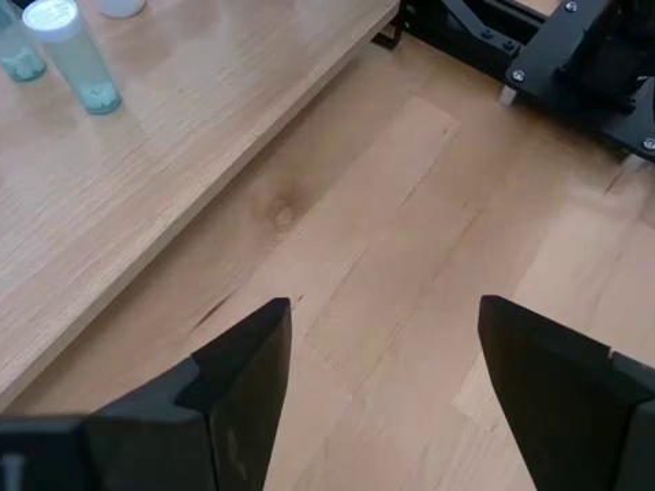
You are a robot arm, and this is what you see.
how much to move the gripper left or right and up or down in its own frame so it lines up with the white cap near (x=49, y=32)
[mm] Move 164 millimeters left and 79 millimeters up.
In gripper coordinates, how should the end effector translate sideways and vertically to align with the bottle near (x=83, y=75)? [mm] Move the gripper 165 millimeters left and 59 millimeters up.
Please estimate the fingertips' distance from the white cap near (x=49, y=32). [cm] It's 23.1 centimeters.
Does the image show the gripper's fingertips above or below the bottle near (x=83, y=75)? In the image, the gripper's fingertips are below the bottle near (x=83, y=75).
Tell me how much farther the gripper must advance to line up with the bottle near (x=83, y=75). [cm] 16.7 centimeters ahead.
